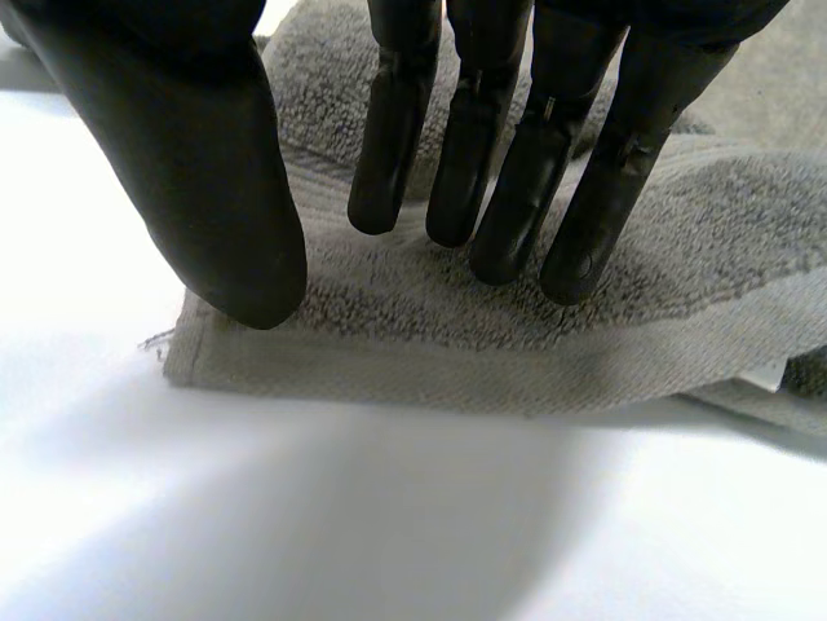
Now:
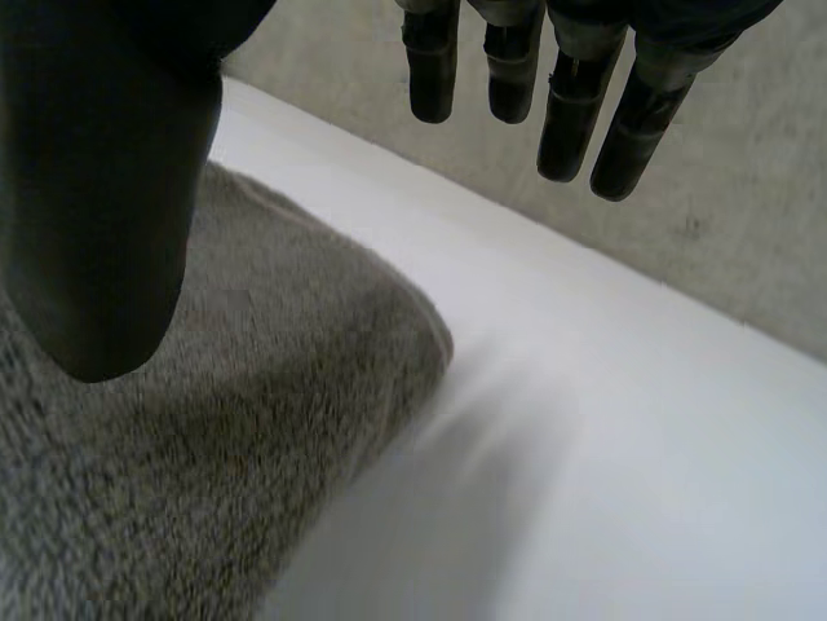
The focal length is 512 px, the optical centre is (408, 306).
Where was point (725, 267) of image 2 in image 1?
out of view
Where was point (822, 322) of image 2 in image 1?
out of view
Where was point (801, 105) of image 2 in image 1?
out of view
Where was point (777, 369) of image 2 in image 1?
out of view
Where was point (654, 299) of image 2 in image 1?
out of view
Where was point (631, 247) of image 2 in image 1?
out of view
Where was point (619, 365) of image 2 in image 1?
out of view
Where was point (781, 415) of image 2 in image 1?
out of view
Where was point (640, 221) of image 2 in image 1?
out of view
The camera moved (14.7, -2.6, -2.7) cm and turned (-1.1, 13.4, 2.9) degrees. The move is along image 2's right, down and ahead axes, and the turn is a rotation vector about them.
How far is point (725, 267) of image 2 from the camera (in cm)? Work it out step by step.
Same point in image 1: out of view, so can't triangulate
Estimated depth ~ 55.8 cm
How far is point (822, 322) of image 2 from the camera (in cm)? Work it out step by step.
Same point in image 1: out of view, so can't triangulate
Estimated depth ~ 52.4 cm
